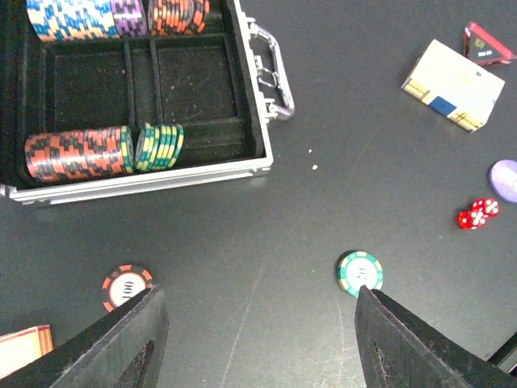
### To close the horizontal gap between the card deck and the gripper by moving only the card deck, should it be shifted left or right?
left

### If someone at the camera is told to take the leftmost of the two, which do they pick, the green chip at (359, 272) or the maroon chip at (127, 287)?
the maroon chip

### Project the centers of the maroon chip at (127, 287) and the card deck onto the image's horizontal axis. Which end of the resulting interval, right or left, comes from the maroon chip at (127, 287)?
left

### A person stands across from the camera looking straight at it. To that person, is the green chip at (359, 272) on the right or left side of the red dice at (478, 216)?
right

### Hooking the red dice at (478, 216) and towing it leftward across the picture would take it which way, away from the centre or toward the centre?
toward the centre

